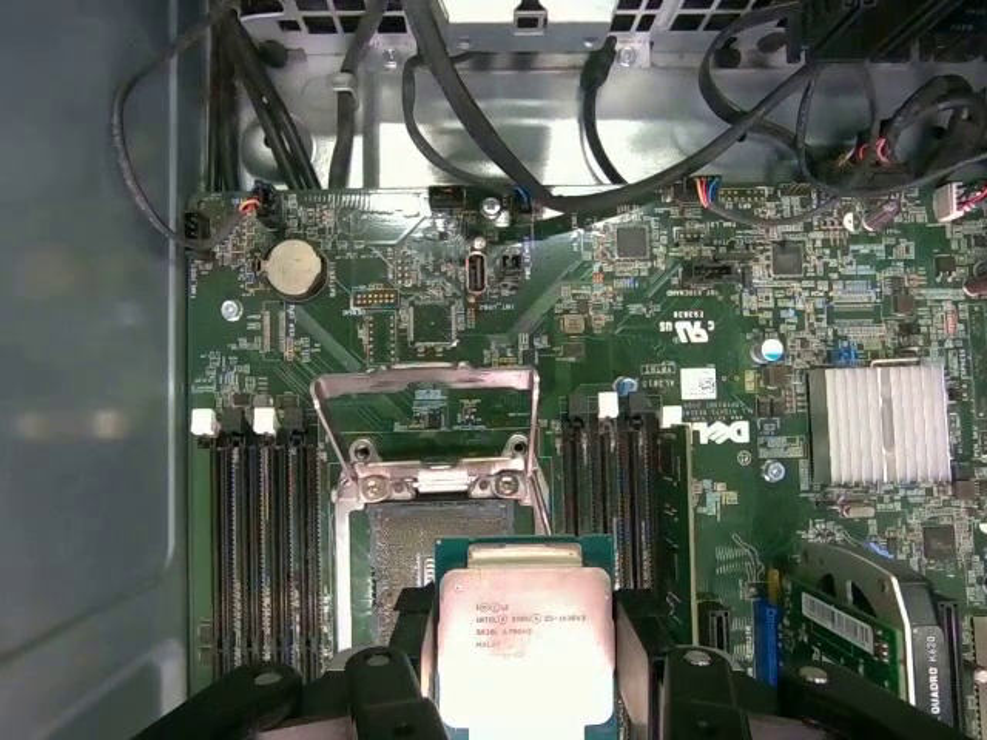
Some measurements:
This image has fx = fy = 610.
Comparing the coin battery and the cpu, the more distant object is the coin battery.
The distance between the lens and the finned heatsink is 0.215 m.
The width of the coin battery is 0.023 m.
